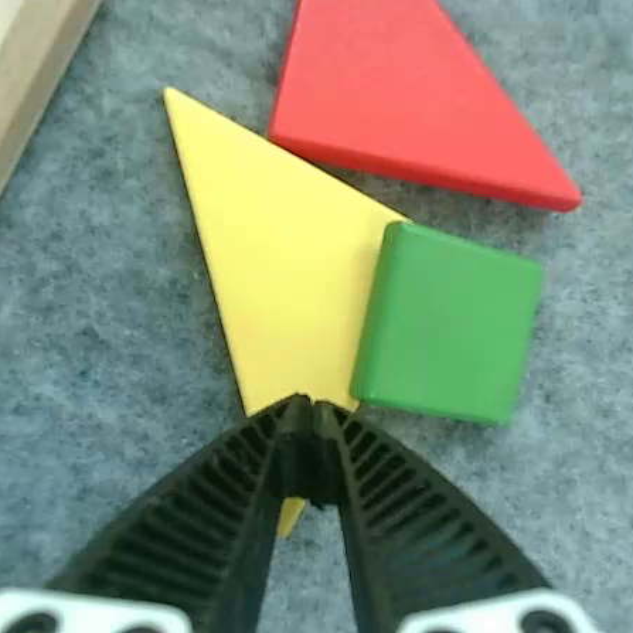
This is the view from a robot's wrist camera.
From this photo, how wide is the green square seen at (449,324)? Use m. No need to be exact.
Somewhere near 0.03 meters.

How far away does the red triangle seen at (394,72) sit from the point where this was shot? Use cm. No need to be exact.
It's roughly 14 centimeters from the lens.

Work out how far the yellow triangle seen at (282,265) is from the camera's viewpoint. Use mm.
Roughly 128 millimeters from the viewpoint.

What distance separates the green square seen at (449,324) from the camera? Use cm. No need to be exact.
Somewhere near 12 centimeters.

